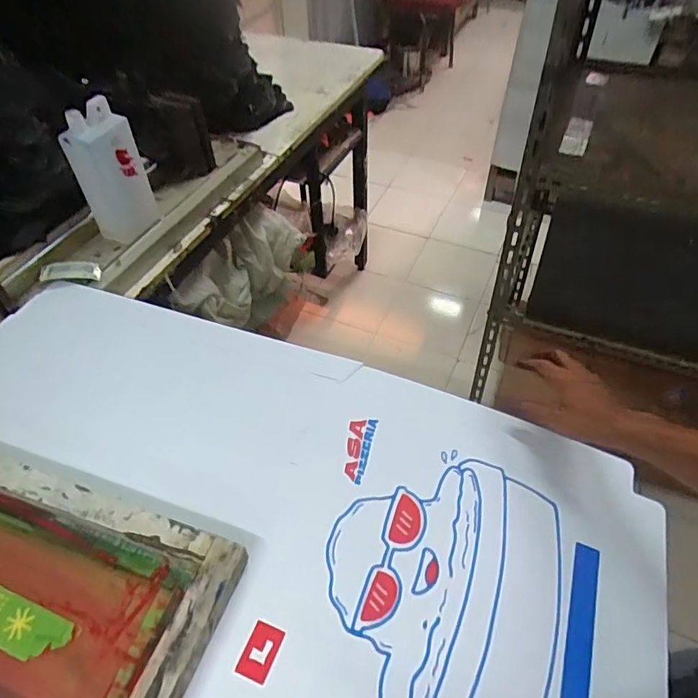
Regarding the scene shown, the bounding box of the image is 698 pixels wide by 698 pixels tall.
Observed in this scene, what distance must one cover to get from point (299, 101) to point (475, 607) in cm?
124.3

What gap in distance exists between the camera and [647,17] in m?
1.54

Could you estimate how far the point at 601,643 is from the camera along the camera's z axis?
20.42 inches

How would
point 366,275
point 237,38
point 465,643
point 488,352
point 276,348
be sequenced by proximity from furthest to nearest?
point 366,275, point 488,352, point 237,38, point 276,348, point 465,643

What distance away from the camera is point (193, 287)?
1056mm

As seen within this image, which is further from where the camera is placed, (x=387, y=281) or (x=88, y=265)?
(x=387, y=281)

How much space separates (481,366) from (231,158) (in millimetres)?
831

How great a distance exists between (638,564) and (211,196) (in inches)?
35.82

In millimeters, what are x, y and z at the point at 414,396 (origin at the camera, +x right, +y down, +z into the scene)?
(85, 62, 674)

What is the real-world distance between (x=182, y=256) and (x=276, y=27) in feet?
5.64

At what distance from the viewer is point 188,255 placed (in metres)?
0.97

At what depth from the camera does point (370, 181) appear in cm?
208.7

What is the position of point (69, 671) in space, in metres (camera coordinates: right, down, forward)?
(-0.259, 0.299, 0.479)

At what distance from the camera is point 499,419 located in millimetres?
660

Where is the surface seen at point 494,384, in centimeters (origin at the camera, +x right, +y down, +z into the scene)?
(44.7, 10.9, 158.4)

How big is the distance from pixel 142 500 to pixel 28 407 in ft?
0.82

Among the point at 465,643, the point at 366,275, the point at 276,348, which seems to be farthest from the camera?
the point at 366,275

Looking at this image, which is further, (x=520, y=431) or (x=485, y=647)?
(x=520, y=431)

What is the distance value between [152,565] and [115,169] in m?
0.60

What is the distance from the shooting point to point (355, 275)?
6.278 ft

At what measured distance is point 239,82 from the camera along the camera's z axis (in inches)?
43.25

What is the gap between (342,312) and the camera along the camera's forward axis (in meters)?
1.84

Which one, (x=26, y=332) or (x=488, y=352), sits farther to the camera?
(x=488, y=352)
